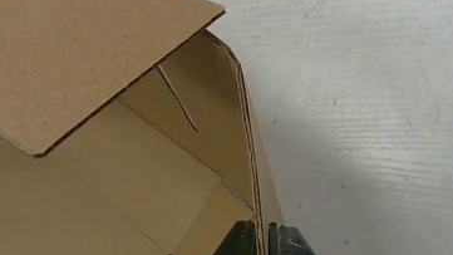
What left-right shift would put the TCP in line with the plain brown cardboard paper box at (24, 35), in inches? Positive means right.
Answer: -2.1
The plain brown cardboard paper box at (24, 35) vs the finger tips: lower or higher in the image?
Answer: higher
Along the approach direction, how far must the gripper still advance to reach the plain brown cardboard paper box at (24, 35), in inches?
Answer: 0.3
